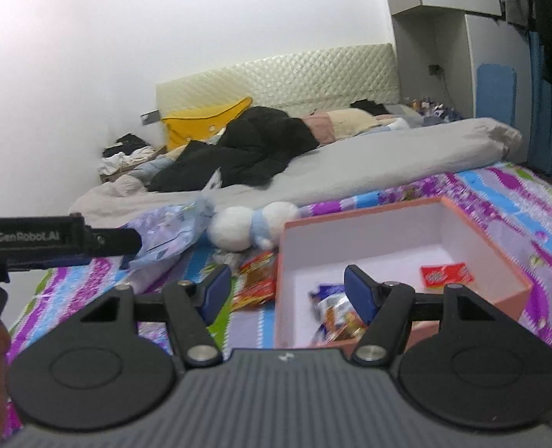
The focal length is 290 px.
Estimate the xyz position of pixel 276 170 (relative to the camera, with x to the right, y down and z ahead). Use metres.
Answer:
(0.001, -0.184, 0.978)

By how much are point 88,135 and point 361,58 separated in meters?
2.021

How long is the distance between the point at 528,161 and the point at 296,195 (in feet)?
7.538

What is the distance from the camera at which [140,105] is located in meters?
1.964

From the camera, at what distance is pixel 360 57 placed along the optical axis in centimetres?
174.2

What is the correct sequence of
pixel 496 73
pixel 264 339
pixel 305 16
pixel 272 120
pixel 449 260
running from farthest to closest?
pixel 305 16, pixel 496 73, pixel 272 120, pixel 449 260, pixel 264 339

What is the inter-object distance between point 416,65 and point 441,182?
1592 millimetres

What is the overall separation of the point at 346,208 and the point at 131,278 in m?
0.544

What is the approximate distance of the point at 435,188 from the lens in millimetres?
735

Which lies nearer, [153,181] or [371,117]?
[153,181]

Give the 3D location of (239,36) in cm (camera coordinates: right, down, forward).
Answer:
(-27.4, -134.2, 174.7)

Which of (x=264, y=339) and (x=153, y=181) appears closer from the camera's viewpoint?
(x=264, y=339)

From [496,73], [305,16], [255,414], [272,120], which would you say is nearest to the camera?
[255,414]

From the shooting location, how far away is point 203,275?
633 mm

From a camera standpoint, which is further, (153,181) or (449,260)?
(153,181)

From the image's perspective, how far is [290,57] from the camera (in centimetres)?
176.3

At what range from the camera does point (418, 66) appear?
69.59 inches

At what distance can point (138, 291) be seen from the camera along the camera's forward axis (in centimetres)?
59.2

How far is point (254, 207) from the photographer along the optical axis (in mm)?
793

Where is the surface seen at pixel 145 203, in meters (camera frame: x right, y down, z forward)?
(-0.455, -0.064, 0.926)

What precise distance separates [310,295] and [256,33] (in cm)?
195.8

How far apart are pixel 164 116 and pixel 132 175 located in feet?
3.253

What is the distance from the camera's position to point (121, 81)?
1853 mm
